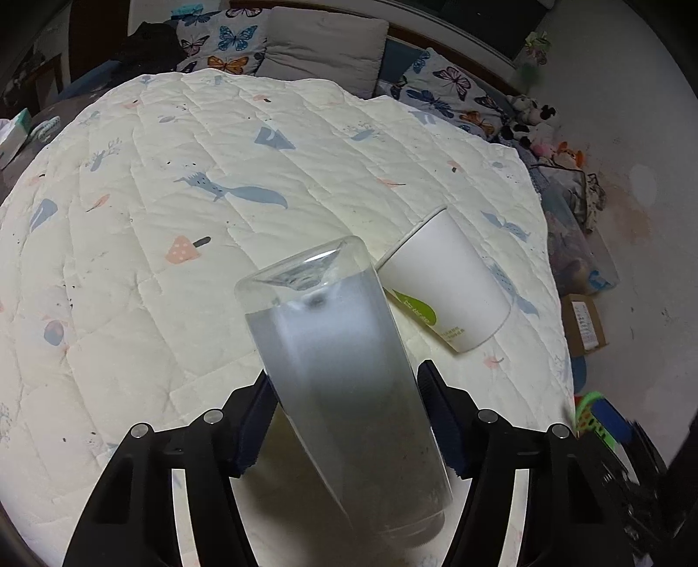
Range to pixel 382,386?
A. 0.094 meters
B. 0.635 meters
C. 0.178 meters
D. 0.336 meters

A. 0.094 meters

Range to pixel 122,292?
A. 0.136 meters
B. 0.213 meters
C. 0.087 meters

A. 0.136 meters

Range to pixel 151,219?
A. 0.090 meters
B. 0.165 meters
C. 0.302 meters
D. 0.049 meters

B. 0.165 meters

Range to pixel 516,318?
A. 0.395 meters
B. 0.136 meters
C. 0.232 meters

C. 0.232 meters

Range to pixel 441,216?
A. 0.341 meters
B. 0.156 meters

B. 0.156 meters

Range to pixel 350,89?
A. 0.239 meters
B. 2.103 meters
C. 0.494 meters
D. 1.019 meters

D. 1.019 meters

